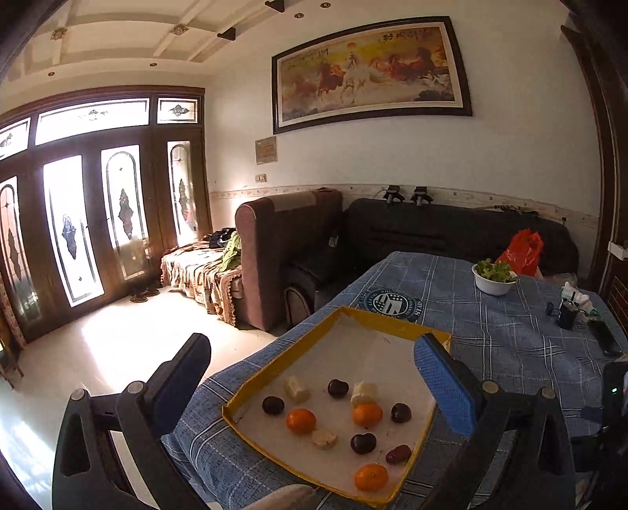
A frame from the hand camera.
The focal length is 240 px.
> Given the surface at (x=373, y=173) and the surface at (x=458, y=341), return the one farther from the camera.
(a) the surface at (x=373, y=173)
(b) the surface at (x=458, y=341)
(a)
> How far does the camera sit from the surface at (x=173, y=112)?
(a) 3 feet
(b) 8 feet
(c) 4 feet
(b)
> Find which of the surface at (x=336, y=367) and the surface at (x=412, y=93) lies farther from the camera.
(a) the surface at (x=336, y=367)
(b) the surface at (x=412, y=93)
(b)
> What's the depth of the surface at (x=282, y=105) in this frame?
(a) 11 feet
(b) 7 feet
(c) 4 feet
(b)
